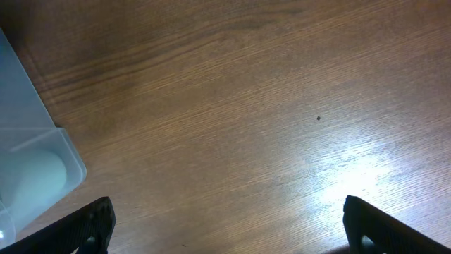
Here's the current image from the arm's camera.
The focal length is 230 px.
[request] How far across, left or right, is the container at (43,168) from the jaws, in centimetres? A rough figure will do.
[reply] Roughly 23 centimetres to the left for the container at (43,168).
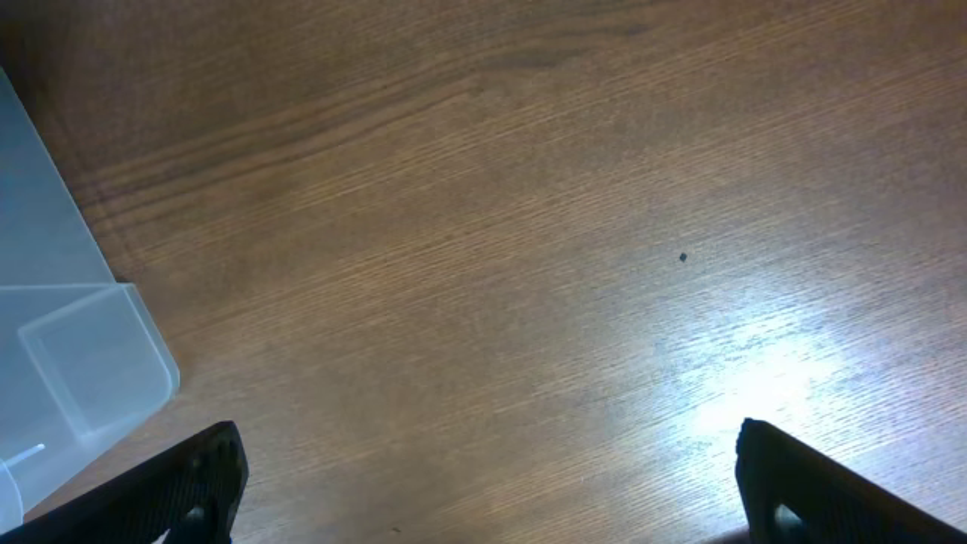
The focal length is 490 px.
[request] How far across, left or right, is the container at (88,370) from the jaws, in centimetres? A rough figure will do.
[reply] Roughly 23 centimetres to the left for the container at (88,370).
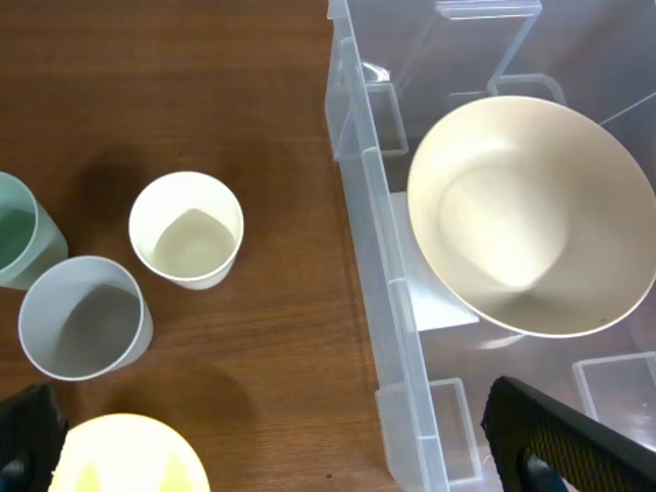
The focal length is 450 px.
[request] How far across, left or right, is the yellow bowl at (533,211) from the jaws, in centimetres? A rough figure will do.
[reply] Roughly 22 centimetres to the right for the yellow bowl at (533,211).
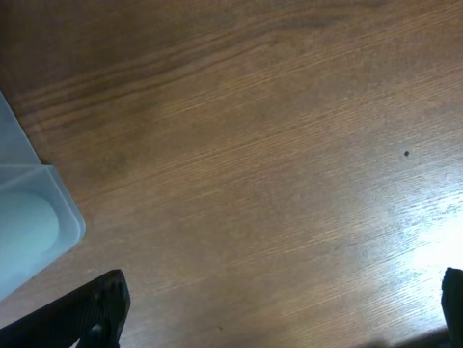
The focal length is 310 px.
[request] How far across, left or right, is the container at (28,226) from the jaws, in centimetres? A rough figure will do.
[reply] Roughly 21 centimetres to the left for the container at (28,226).
